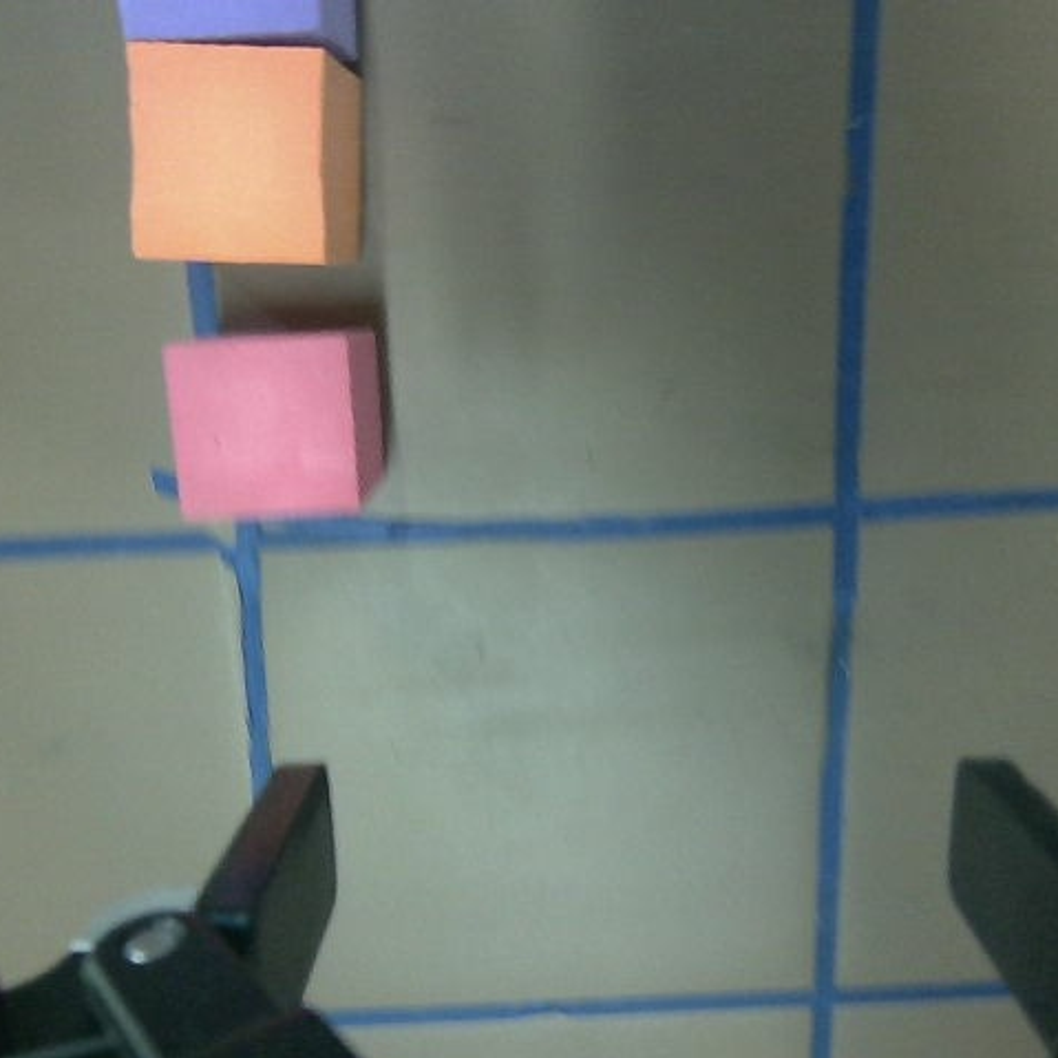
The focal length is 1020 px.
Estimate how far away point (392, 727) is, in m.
0.446
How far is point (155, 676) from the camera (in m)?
0.433
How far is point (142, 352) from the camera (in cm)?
40.3
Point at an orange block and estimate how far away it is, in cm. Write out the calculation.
Location: (248, 133)
Opposite edges: (133, 153), (361, 153)
Size in pixels = 361 - 133 = 228 px
True size ≈ 7.9 cm
Distance from the camera = focal length × true size / size in pixels = 1020 × 7.9 / 228 = 35.3 cm
